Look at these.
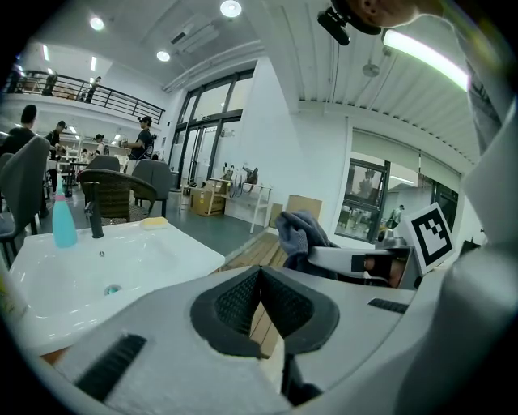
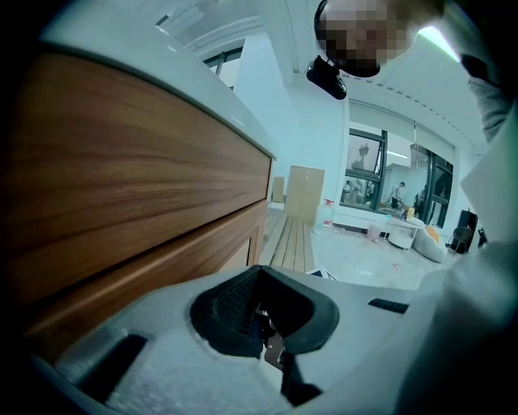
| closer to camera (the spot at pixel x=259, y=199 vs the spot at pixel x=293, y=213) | spot at pixel x=259, y=199 |
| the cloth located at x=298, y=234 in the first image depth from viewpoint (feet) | 0.5 |
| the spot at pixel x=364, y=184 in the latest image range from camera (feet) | 6.3 |
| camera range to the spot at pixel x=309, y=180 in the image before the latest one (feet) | 6.9 |
